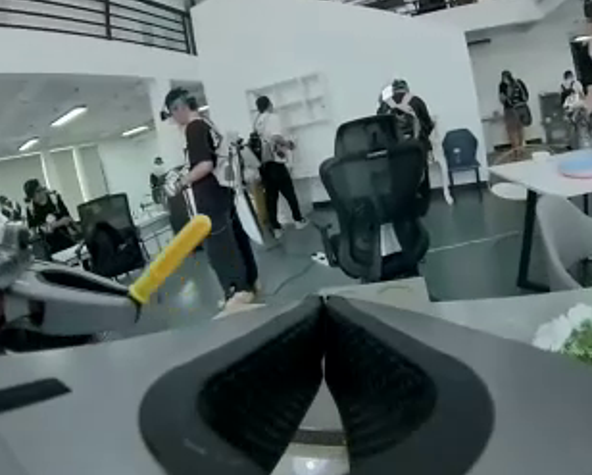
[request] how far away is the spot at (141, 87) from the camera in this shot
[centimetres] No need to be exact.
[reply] Its depth is about 397 centimetres.
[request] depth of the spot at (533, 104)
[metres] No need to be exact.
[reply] Roughly 4.15 metres from the viewpoint.
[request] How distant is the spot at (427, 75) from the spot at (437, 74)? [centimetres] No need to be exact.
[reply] approx 13 centimetres
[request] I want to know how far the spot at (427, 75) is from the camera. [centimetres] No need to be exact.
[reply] The camera is 295 centimetres from the spot at (427, 75).
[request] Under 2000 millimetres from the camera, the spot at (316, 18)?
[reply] No
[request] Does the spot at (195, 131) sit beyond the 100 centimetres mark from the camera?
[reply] Yes
